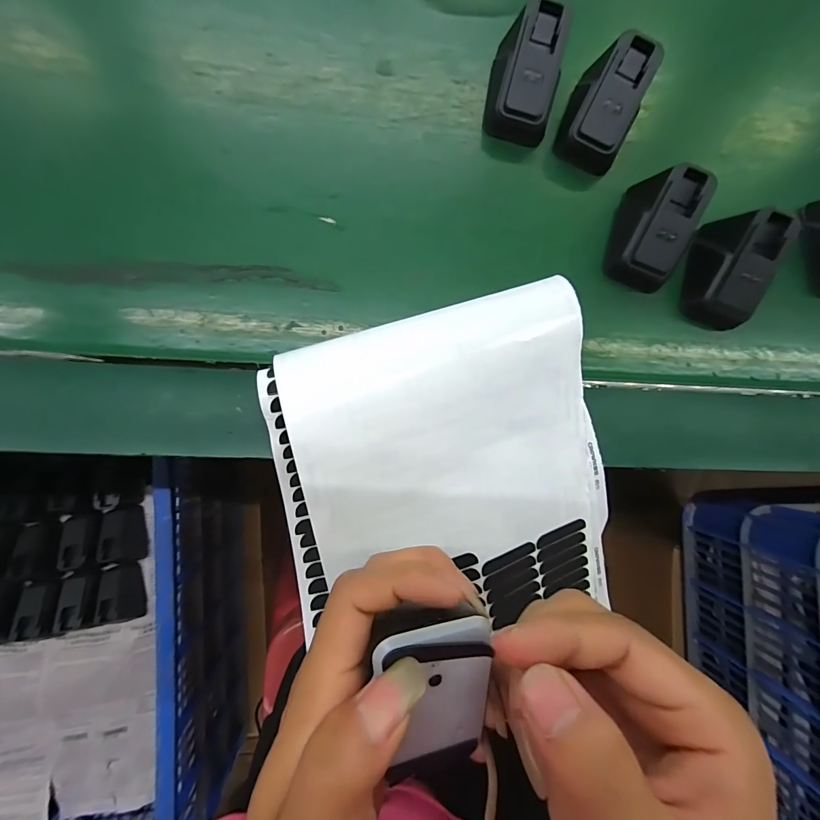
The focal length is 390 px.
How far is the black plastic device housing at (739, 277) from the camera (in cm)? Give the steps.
Opposite edges: (767, 208), (702, 326)
Physical size ≈ 8.7 cm
Size in the image = √((767 - 702)² + (326 - 208)²) = 135 px
Distance from the camera = focal length · physical size / size in the image = 390 · 8.7 / 135 = 25.1 cm
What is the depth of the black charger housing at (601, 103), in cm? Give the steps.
Opposite edges: (639, 32), (573, 165)
Physical size ≈ 9.7 cm
Size in the image = √((639 - 573)² + (165 - 32)²) = 148 px
Distance from the camera = focal length · physical size / size in the image = 390 · 9.7 / 148 = 25.6 cm
